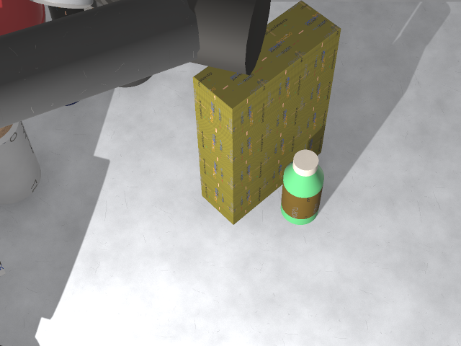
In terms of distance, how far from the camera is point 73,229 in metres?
0.98

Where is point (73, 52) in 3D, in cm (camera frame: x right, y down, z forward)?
(-9.6, -7.3, 46.4)

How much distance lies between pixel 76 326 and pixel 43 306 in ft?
0.16

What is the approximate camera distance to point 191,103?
1.09 meters

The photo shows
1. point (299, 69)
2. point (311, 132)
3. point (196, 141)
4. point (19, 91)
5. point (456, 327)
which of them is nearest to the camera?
point (19, 91)

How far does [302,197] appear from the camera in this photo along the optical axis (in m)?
0.93

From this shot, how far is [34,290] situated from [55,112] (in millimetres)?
277

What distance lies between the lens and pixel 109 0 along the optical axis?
25.28 inches

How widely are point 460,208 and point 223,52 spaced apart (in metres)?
0.59

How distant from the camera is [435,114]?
107.9cm

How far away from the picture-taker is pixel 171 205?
3.282 ft

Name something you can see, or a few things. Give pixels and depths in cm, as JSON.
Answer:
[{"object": "bottle", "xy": [302, 188], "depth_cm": 91.4}]

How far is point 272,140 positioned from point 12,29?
0.50 meters

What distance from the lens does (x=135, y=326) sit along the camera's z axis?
0.91 m

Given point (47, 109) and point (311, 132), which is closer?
point (47, 109)

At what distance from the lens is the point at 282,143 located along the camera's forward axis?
0.93 metres

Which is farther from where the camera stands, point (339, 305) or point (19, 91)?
point (339, 305)

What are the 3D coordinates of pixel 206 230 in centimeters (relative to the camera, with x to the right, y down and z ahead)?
(-3.1, 7.4, 98.0)
